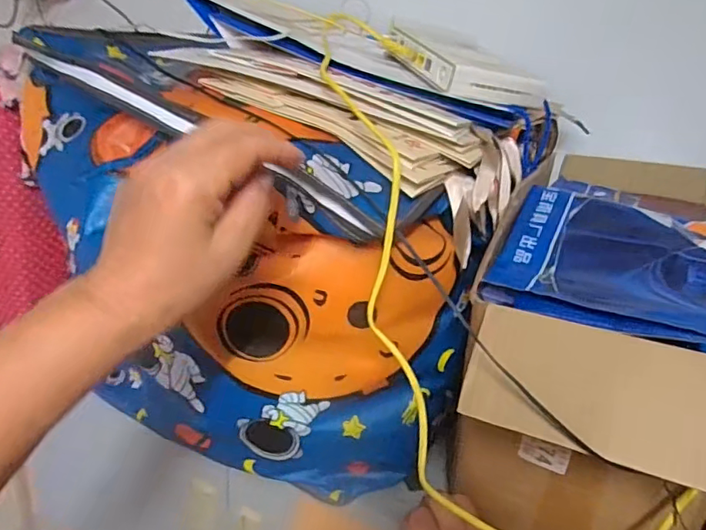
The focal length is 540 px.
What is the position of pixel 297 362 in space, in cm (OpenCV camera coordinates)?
(-4.7, 8.4, 46.9)

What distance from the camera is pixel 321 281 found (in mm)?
444

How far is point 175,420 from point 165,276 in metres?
0.30

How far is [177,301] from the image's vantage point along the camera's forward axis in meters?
0.29

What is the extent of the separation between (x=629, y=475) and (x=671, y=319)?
0.13 m

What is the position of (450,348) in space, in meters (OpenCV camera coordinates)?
(0.094, 0.080, 0.508)

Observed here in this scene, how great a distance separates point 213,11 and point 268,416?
1.336ft

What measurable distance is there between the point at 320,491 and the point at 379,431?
8.7cm

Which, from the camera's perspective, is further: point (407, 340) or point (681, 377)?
point (407, 340)

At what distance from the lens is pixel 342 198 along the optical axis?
415 millimetres

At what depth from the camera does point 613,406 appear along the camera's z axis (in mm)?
371

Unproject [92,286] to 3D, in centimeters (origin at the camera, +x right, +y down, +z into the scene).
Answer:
(-13.1, 1.1, 28.2)

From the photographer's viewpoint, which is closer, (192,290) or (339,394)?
(192,290)

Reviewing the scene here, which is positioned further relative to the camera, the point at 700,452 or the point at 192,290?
the point at 700,452

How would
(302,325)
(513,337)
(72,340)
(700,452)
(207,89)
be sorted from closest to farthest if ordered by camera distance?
1. (72,340)
2. (700,452)
3. (513,337)
4. (302,325)
5. (207,89)

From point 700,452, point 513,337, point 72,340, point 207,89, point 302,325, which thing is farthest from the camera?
point 207,89

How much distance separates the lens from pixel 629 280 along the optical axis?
422mm

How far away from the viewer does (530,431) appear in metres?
0.37

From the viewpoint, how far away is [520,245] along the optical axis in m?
0.48

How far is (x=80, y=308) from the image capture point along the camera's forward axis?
0.28 metres

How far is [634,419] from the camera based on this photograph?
36.3 centimetres

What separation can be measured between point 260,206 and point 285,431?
248 millimetres

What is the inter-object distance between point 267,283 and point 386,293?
0.10 metres
